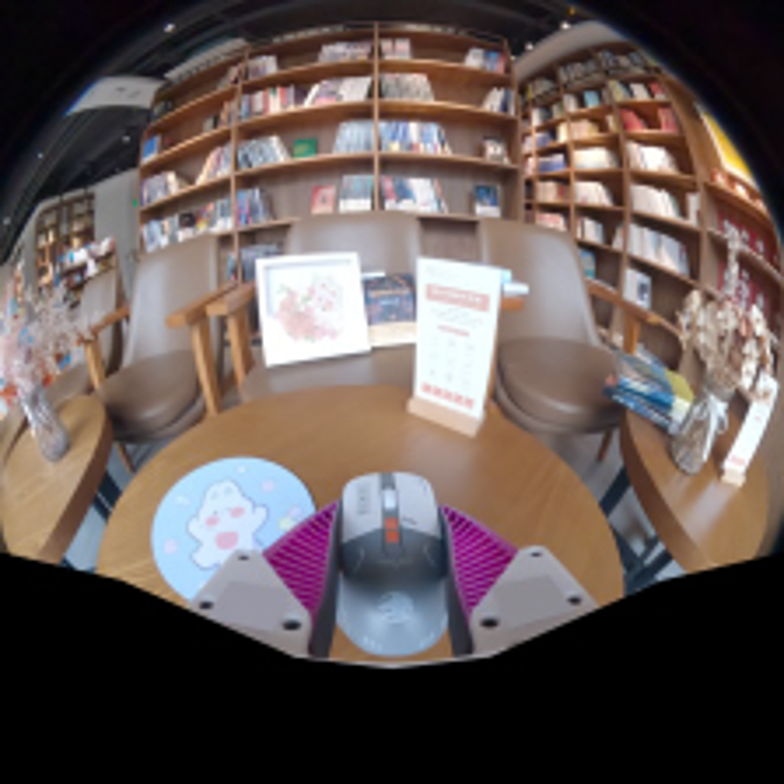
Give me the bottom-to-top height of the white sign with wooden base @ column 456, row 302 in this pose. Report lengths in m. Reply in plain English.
I'd say 0.205 meters.

